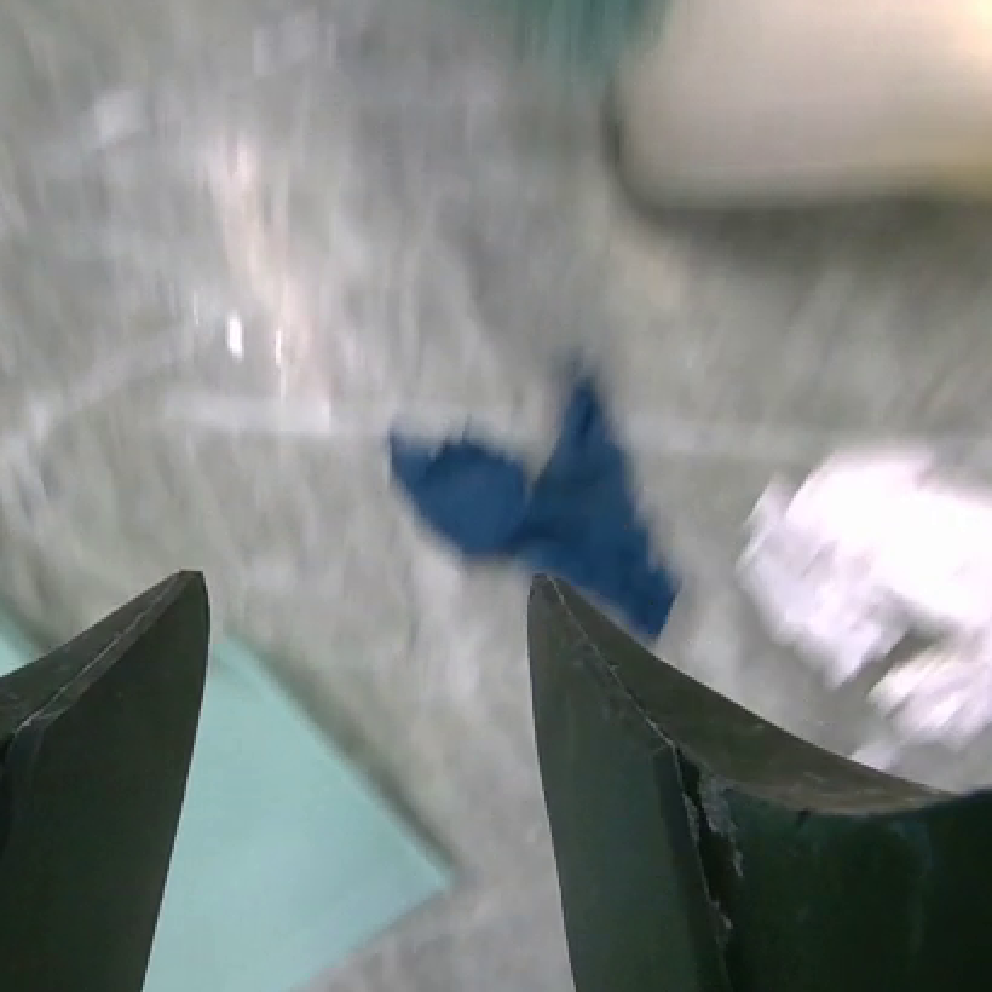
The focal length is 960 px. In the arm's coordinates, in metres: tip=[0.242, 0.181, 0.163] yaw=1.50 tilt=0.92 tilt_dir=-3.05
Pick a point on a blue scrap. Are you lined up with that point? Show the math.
Blue scrap: at (567, 523)
Where the gripper would land, going straight down: (479, 556)
Gap right in the picture ≈ 0.026 m
Gap up in the picture ≈ 0.010 m
Picture right, in the arm's axes = (cos(yaw), sin(yaw)) = (cos(1.50), sin(1.50)) = (0.071, 0.997)
Picture up, in the arm's axes = (-sin(yaw), cos(yaw)) = (-0.997, 0.071)
Move = gap right * picture right + gap up * picture up = 0.026 * (0.071, 0.997) + 0.010 * (-0.997, 0.071) = (-0.008, 0.027) m
Goal = tip + move = (0.242, 0.181) + (-0.008, 0.027) = (0.234, 0.208) m
Length of the move = sqrt((-0.008)^2 + 0.027^2) = 0.028 m
Lined up (within 0.02 m)? 0.028 >= 0.02, so no
